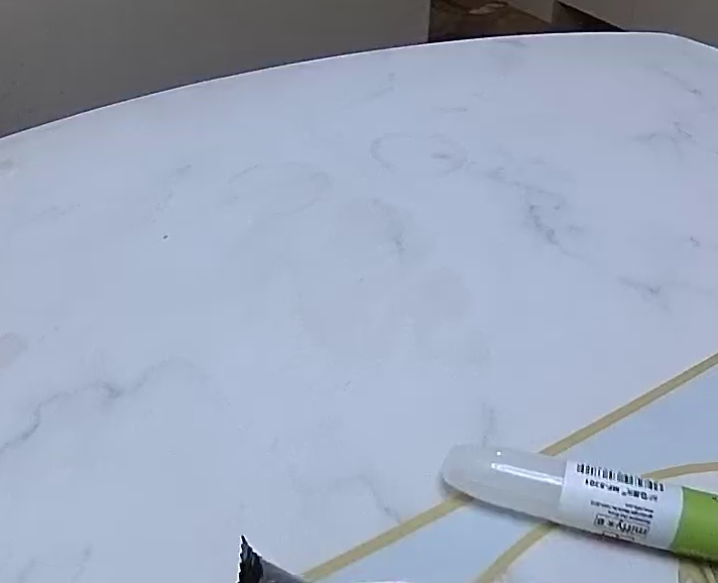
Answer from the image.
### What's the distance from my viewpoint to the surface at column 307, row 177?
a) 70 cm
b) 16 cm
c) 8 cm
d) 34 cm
d

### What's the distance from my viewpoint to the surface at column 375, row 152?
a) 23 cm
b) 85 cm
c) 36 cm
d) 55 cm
c

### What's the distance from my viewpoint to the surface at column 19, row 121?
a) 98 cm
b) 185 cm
a

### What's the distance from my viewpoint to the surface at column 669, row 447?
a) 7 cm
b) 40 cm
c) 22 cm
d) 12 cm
c

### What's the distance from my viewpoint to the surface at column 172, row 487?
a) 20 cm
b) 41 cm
a

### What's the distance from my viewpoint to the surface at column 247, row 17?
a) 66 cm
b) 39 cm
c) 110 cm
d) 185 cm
c

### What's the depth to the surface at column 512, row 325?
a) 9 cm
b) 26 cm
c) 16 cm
b

